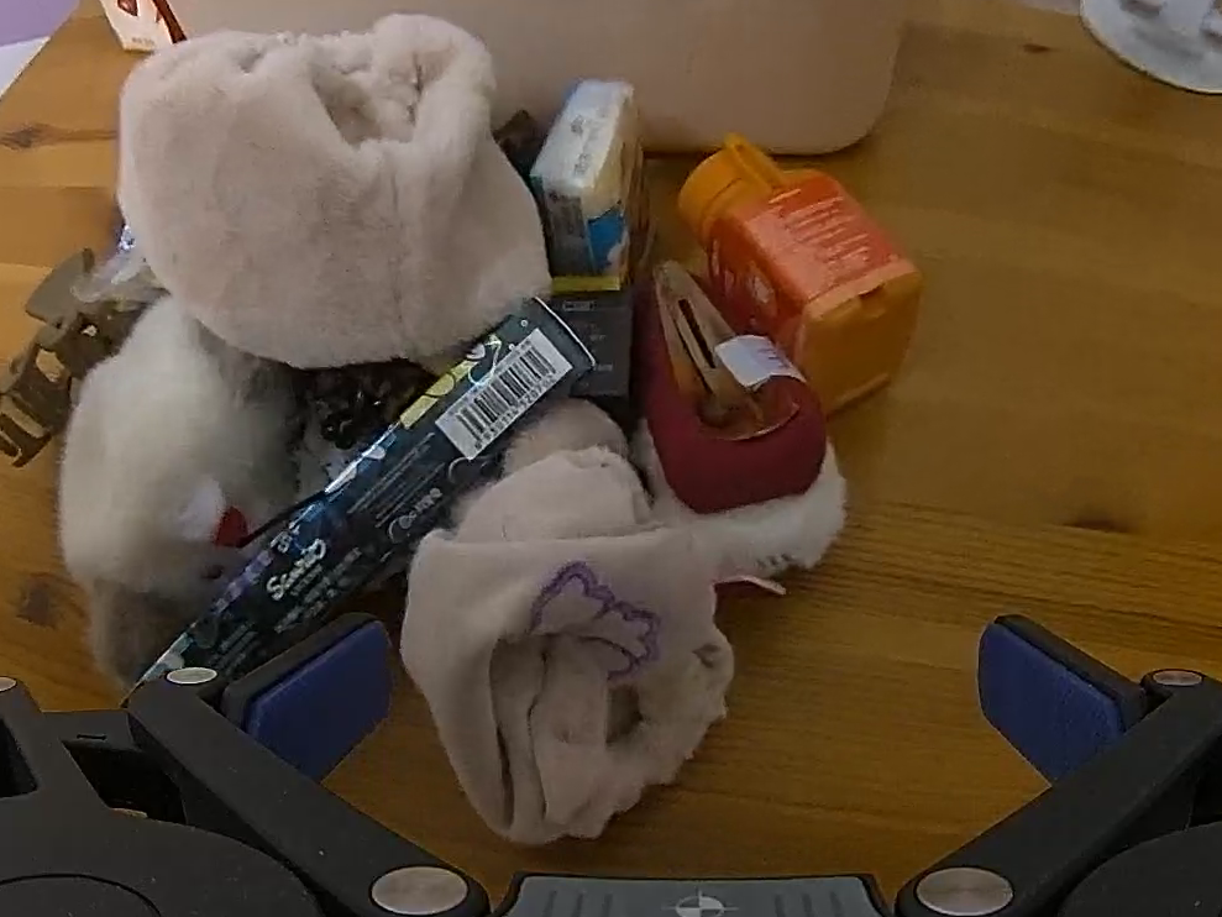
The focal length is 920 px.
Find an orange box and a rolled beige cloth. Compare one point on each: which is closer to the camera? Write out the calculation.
Orange box: at (817, 284), depth: about 24.7 cm
Rolled beige cloth: at (570, 655), depth: about 19.4 cm
Depths: 19.4 < 24.7
Closer to the camera: rolled beige cloth
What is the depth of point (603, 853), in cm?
22.4
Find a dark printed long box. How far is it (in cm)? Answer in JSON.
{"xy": [384, 494], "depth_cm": 22.1}
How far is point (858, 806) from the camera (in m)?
0.229
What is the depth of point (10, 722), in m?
0.067
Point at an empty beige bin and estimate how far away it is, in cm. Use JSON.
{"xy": [582, 25], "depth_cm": 30.1}
